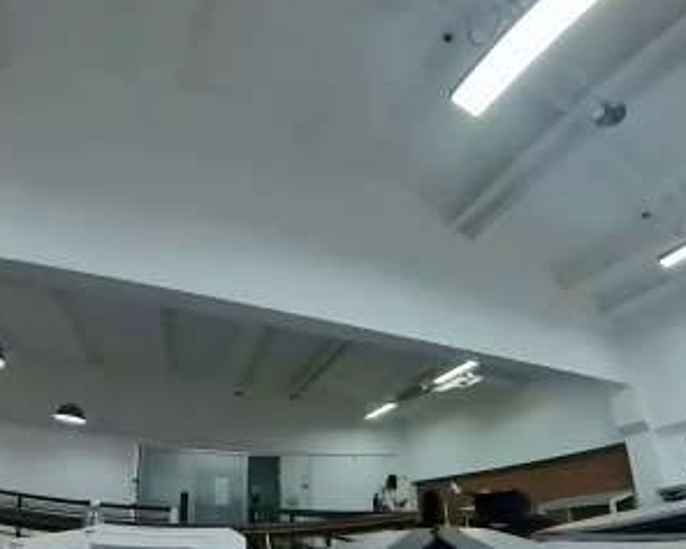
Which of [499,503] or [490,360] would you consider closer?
[499,503]

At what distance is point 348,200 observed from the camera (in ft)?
9.30

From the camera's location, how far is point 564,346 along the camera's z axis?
308.4cm

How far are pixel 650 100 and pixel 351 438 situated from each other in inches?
250.28

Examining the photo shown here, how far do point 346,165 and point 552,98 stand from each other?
170.5 centimetres

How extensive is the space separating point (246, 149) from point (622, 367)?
15.622 feet

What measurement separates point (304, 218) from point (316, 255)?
31.3cm

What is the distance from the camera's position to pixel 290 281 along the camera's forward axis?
2.23 metres

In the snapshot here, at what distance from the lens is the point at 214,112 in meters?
2.77

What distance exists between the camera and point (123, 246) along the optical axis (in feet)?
6.33

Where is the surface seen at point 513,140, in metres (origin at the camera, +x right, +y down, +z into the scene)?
(1.331, -1.162, 2.649)

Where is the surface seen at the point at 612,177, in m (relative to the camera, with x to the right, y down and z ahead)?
(2.366, -1.018, 2.623)

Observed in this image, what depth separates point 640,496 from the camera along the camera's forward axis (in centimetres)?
272.3

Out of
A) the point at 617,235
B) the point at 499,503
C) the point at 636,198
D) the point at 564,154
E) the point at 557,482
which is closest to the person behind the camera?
the point at 499,503

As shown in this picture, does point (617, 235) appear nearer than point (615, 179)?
No

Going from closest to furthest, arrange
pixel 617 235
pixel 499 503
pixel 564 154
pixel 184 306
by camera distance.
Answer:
1. pixel 499 503
2. pixel 184 306
3. pixel 564 154
4. pixel 617 235

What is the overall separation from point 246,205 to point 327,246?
0.61 m

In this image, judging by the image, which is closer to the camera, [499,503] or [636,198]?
[499,503]

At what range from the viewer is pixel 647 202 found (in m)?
2.66

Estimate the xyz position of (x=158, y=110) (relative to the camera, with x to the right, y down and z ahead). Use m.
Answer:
(-1.397, -1.257, 2.580)

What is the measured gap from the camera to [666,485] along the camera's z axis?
8.320 ft

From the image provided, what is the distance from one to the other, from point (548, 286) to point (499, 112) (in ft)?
6.65

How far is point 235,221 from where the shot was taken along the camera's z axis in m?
2.32
